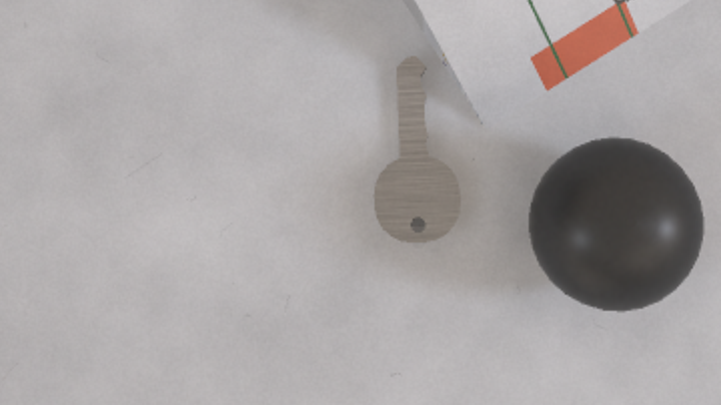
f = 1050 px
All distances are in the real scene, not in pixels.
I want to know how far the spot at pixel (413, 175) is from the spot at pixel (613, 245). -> 2.5 inches
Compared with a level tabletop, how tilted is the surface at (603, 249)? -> 24 deg
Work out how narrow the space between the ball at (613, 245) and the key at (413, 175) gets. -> 0.8 inches
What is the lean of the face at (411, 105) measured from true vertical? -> 90 deg
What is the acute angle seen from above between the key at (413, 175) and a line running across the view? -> 88 deg
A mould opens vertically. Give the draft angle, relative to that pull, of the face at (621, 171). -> 55 deg
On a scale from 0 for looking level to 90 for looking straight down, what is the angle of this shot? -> 86 deg
